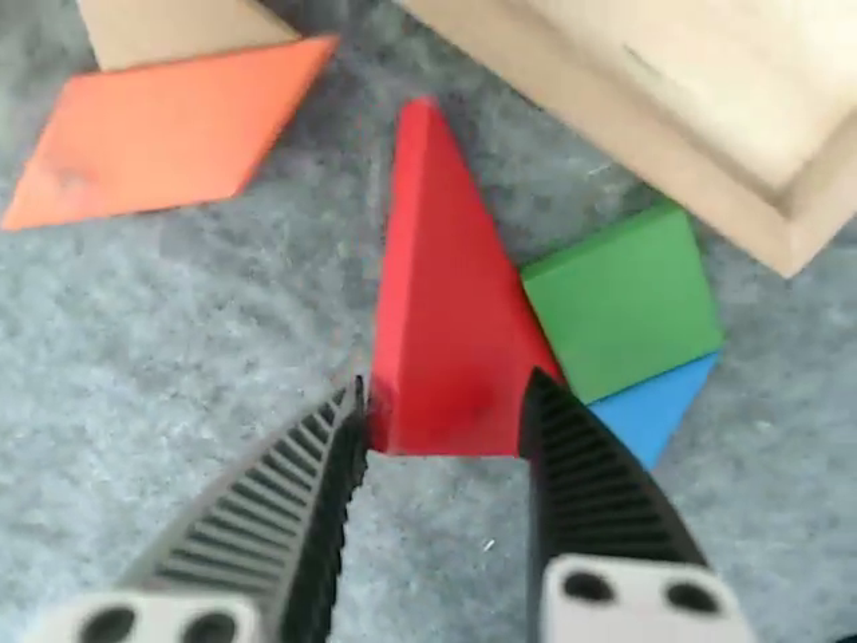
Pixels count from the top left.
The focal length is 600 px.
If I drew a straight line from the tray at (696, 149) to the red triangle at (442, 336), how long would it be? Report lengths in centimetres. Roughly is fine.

Approx. 7 centimetres.

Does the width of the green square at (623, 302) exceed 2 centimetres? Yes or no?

Yes.

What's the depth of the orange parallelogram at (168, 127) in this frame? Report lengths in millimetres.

Approx. 113 millimetres.

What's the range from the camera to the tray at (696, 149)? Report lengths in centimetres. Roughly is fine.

Approx. 13 centimetres.

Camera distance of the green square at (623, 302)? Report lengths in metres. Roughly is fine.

Approx. 0.13 metres.

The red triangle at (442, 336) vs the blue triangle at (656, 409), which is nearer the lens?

The red triangle.

